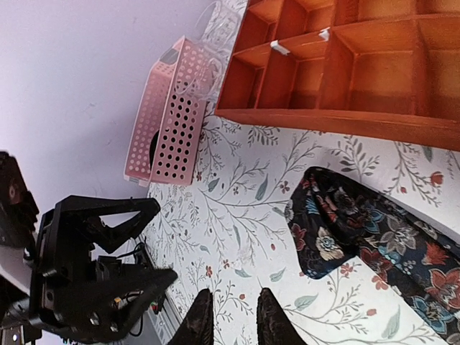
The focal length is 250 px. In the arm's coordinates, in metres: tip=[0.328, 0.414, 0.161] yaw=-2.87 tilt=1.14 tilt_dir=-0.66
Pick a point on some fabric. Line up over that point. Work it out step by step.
Fabric: at (341, 221)
Going straight down, the gripper lands at: (366, 268)
Gap right in the image ≈ 0.001 m
Gap up in the image ≈ 0.039 m
Image right, in the arm's axes = (cos(yaw), sin(yaw)) = (cos(-2.87), sin(-2.87)) = (-0.963, -0.268)
Image up, in the arm's axes = (-sin(yaw), cos(yaw)) = (0.268, -0.963)
Move = gap right · image right + gap up · image up = 0.001 · (-0.963, -0.268) + 0.039 · (0.268, -0.963) = (0.009, -0.038) m
Target = tip + move = (0.328, 0.414) + (0.009, -0.038) = (0.337, 0.376) m
Length of the move = √(0.009² + (-0.038)²) = 0.039 m
Lined up before moving (within 0.02 m)? 0.039 ≥ 0.02, so no
